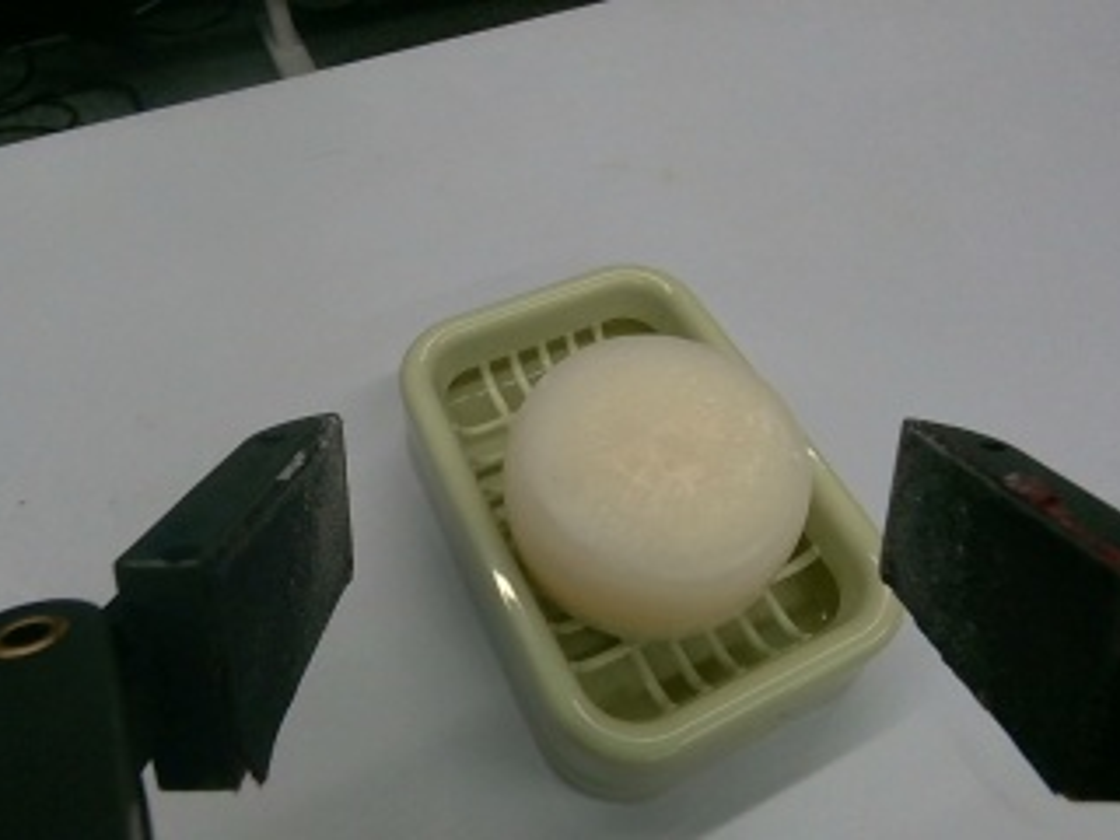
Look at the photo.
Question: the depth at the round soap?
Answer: Estimated at 6.2 inches.

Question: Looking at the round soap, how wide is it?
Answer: Close to 2.5 inches.

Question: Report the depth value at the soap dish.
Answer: Close to 6.4 inches.

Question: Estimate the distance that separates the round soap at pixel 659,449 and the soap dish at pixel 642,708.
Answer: They're about 2.2 inches apart.

